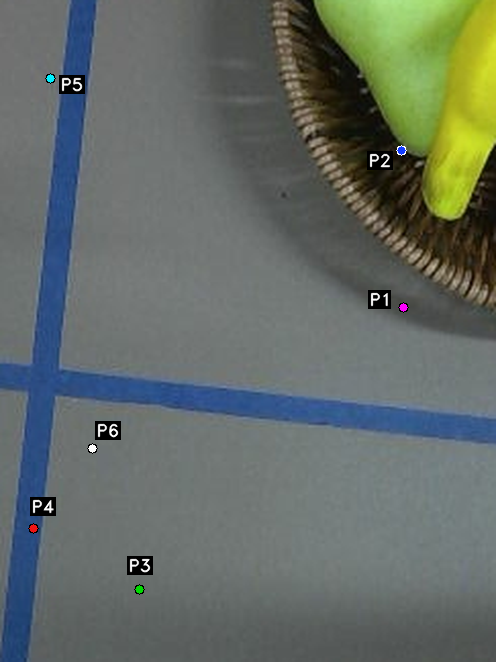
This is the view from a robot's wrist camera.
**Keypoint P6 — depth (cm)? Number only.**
34.4

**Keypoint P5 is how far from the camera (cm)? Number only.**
36.4

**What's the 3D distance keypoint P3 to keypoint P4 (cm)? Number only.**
4.5

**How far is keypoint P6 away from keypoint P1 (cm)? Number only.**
13.0

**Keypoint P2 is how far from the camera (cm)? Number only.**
35.7

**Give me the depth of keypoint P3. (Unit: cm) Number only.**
33.8

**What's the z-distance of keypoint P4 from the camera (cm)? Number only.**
33.6

